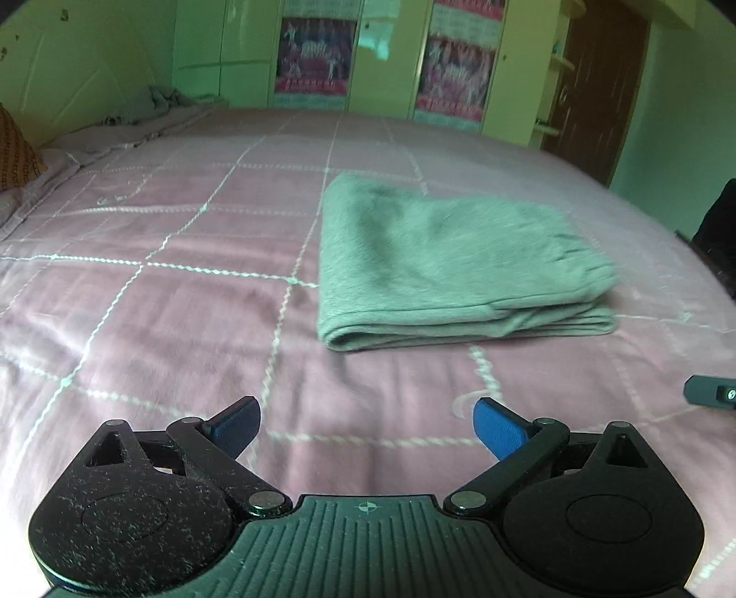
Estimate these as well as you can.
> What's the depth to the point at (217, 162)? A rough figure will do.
551 millimetres
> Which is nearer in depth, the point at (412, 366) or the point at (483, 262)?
the point at (412, 366)
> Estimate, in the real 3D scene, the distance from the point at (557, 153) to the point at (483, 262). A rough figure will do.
2843 millimetres
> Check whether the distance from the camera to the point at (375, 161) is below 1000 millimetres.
yes
